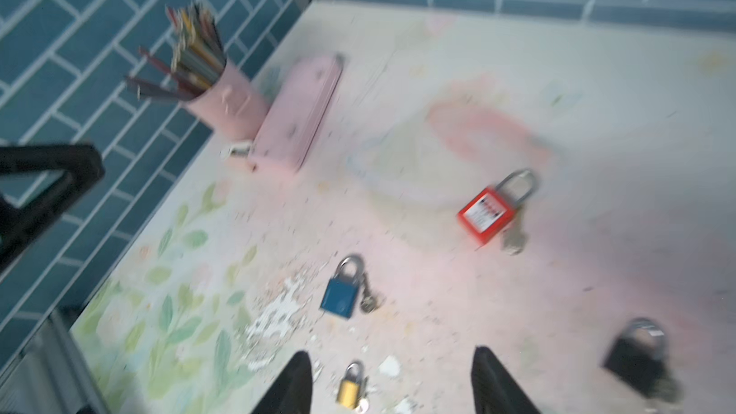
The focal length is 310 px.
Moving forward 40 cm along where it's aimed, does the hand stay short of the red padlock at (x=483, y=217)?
No.
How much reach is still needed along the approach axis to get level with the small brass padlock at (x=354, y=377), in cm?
14.0 cm.
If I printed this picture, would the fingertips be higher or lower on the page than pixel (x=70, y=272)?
Lower.
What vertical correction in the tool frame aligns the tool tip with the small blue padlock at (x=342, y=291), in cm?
Down: 16.3 cm.
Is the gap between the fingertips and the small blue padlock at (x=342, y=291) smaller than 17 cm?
No.
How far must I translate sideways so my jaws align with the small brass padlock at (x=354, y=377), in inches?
Left: 1.3 in.
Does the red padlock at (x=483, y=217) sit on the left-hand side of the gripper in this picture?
No.
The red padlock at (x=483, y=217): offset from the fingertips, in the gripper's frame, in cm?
Right: 10.4 cm, down: 8.0 cm and forward: 21.0 cm.
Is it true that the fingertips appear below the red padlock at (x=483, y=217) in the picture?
Yes.
